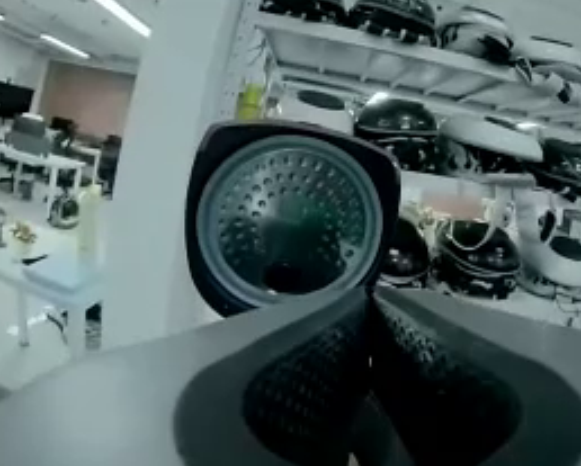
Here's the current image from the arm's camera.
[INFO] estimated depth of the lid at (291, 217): 0.445 meters
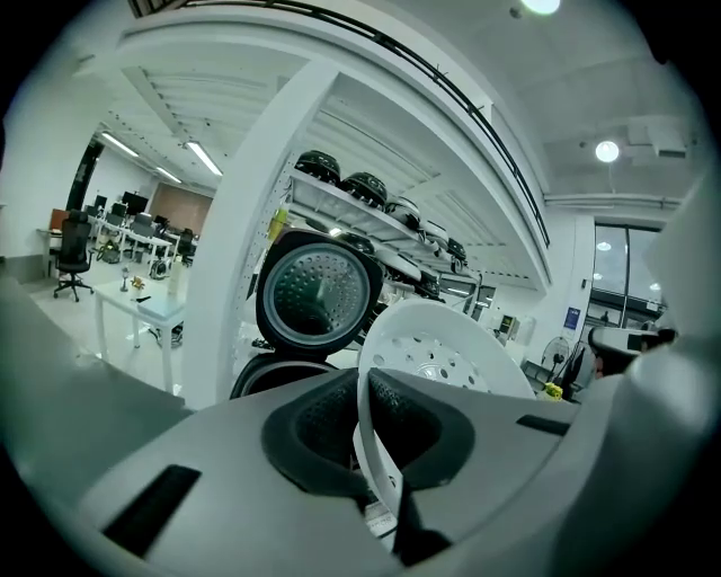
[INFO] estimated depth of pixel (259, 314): 0.312 meters
